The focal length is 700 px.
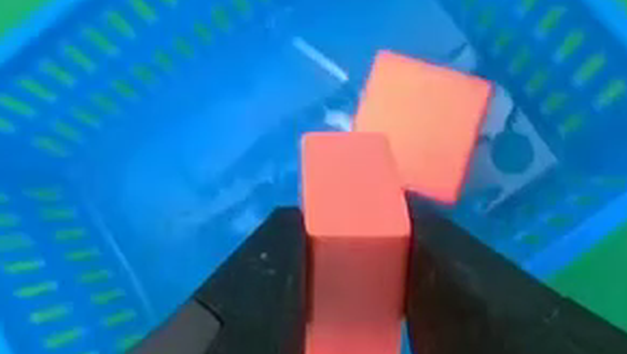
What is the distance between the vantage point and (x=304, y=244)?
9.4cm

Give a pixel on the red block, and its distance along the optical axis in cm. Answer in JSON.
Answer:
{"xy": [352, 264], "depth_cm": 9.9}

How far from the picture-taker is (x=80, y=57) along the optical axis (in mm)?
179

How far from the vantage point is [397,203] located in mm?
104

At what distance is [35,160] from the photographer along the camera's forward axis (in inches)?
7.93

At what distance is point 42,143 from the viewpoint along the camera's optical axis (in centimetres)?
19.9

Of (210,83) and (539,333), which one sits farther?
(210,83)

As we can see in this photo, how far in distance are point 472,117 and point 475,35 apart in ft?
0.134

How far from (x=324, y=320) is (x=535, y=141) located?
0.378 feet

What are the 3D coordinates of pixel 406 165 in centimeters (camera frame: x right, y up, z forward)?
(2.2, 0.3, 16.7)

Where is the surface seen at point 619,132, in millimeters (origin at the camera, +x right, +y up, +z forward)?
(71, 10, 163)

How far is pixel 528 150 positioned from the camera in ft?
0.645

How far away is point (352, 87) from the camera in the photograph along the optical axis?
0.205 meters

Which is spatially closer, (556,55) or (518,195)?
(556,55)

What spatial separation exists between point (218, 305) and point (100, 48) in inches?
4.92

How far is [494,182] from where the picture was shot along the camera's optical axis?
0.197 m

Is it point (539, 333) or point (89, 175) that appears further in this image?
point (89, 175)

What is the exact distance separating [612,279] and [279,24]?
11.8cm

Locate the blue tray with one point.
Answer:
(304, 126)
